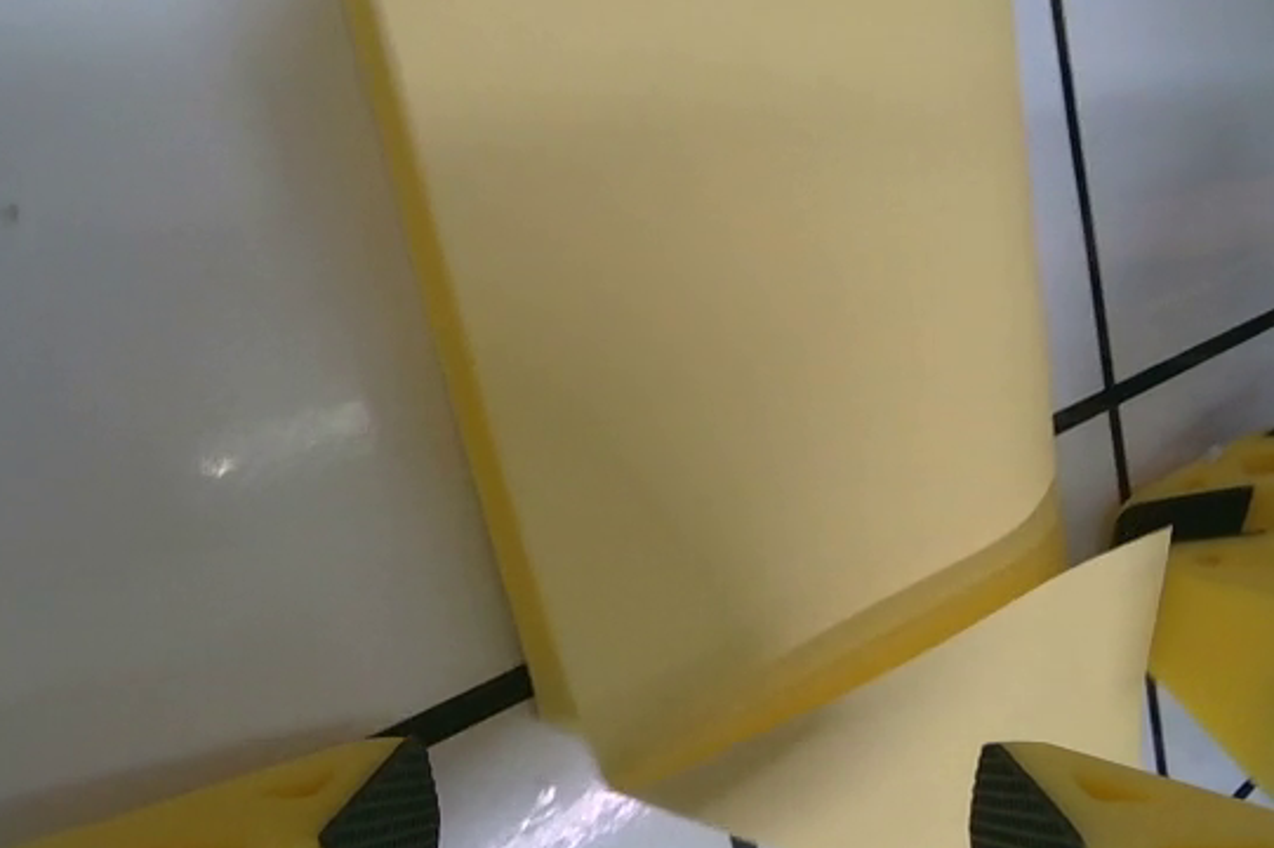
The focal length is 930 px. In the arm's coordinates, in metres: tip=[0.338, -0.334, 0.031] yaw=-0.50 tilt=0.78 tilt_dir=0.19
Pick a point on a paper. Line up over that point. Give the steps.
Paper: at (719, 300)
Spot straight below the gripper: (599, 735)
Error right in the picture ≈ 0.017 m
Error up in the picture ≈ 0.053 m
Picture right, in the arm's axes = (cos(yaw), sin(yaw)) = (cos(-0.50), sin(-0.50)) = (0.878, -0.479)
Picture up, in the arm's axes = (-sin(yaw), cos(yaw)) = (0.479, 0.878)
Move = error right × picture right + error up × picture up = 0.017 × (0.878, -0.479) + 0.053 × (0.479, 0.878) = (0.040, 0.038) m
Target = tip + move = (0.338, -0.334) + (0.040, 0.038) = (0.378, -0.296) m
Length of the move = √(0.040² + 0.038²) = 0.055 m
Lined up before moving (within 0.02 m)? 0.055 ≥ 0.02, so no
